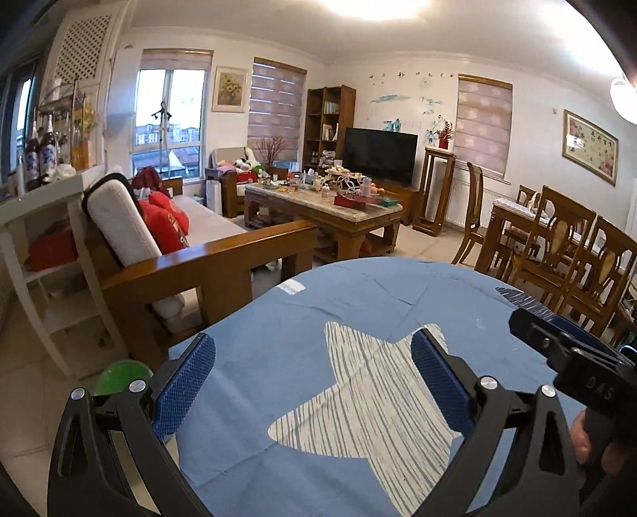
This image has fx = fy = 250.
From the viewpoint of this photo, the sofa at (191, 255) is 0.73 metres away.
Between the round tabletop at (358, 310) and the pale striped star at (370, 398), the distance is 0.13 metres.
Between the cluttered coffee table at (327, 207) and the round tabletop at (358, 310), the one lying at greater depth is the cluttered coffee table.
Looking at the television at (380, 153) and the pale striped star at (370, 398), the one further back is the television.
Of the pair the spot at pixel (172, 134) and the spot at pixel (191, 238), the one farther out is the spot at pixel (172, 134).
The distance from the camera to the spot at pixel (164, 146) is 2.48 metres.
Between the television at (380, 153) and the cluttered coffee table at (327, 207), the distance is 2.03 metres.
